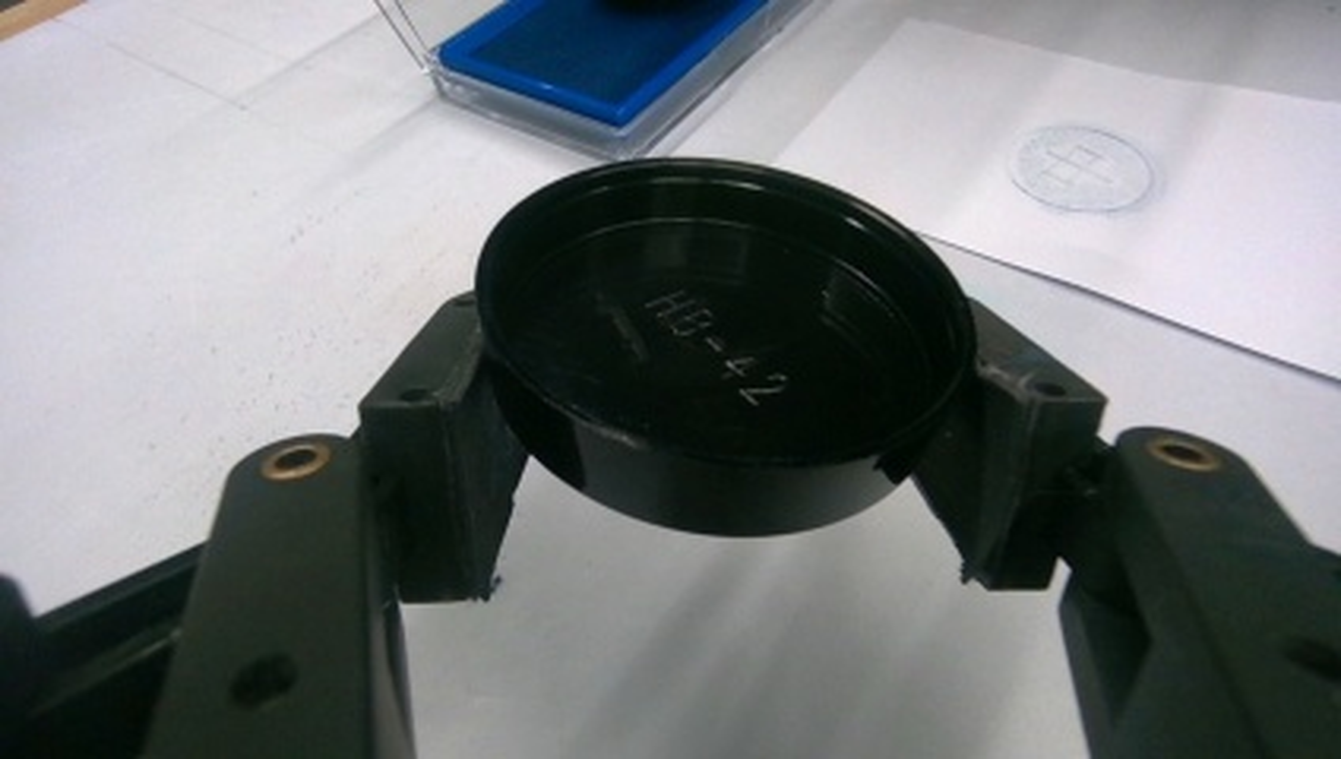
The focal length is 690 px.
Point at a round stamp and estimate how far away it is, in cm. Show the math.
Pixel: (1083, 169)
Opposite edges: (1013, 169), (1149, 169)
Apparent size = 1149 − 1013 = 136 px
Actual size ≈ 3.7 cm
Depth = focal length × actual size ÷ apparent size = 690 × 3.7 ÷ 136 = 18.8 cm
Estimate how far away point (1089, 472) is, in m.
0.08
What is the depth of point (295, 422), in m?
0.17
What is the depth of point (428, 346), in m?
0.09
